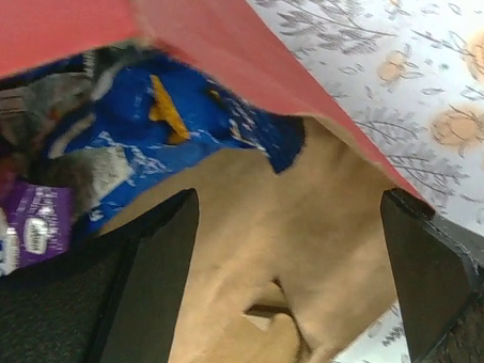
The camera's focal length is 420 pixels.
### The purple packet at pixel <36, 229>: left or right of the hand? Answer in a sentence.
The answer is left.

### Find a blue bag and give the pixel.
<171, 115>

